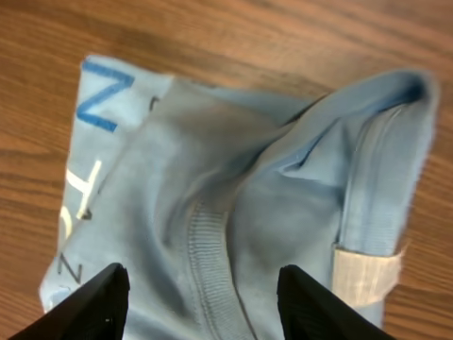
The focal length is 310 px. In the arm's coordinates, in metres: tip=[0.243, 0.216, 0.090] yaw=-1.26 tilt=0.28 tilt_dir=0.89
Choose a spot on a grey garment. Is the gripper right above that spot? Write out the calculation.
Grey garment: at (237, 187)
Where the gripper would land: (223, 208)
Error right in the picture ≈ 0.007 m
Error up in the picture ≈ 0.011 m
Picture right, in the arm's axes = (cos(yaw), sin(yaw)) = (cos(-1.26), sin(-1.26)) = (0.306, -0.952)
Picture up, in the arm's axes = (-sin(yaw), cos(yaw)) = (0.952, 0.306)
Move = error right × picture right + error up × picture up = 0.007 × (0.306, -0.952) + 0.011 × (0.952, 0.306) = (0.013, -0.003) m
Target = tip + move = (0.243, 0.216) + (0.013, -0.003) = (0.256, 0.213) m
Distance to move = √(0.013² + (-0.003)²) = 0.013 m
Lined up (within 0.02 m)? 0.013 < 0.02, so yes
